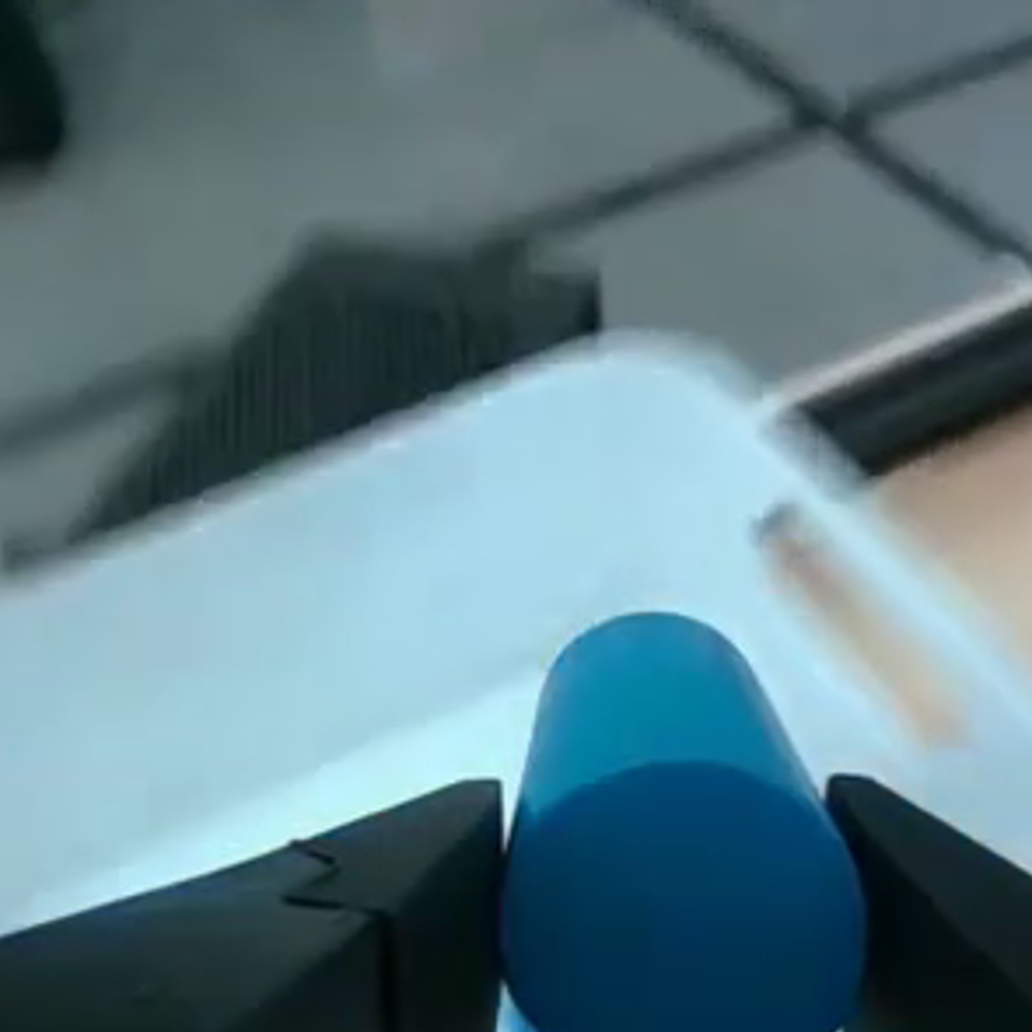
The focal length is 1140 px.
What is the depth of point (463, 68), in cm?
231.1
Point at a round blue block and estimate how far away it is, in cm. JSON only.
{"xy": [683, 904], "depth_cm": 8.8}
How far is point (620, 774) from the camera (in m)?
0.087
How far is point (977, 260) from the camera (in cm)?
174.7
